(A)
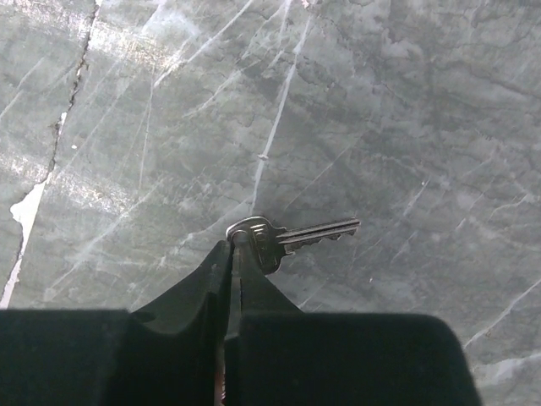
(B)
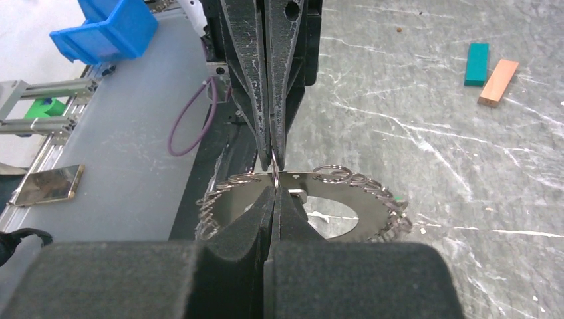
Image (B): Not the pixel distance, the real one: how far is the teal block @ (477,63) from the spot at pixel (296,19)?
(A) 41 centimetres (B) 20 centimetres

(A)

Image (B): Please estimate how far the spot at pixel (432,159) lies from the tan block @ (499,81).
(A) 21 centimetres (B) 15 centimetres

(B)

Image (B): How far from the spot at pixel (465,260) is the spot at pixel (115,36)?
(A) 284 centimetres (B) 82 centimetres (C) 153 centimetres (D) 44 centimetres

(B)

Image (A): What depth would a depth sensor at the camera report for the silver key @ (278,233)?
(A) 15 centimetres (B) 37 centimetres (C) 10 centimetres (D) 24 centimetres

(A)

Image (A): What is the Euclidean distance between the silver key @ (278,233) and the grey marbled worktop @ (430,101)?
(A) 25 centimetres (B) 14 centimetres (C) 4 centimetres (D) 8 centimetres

(D)

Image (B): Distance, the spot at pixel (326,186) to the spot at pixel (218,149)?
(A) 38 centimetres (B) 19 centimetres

(A)

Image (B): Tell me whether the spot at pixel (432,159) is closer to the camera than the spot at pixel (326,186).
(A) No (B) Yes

(A)

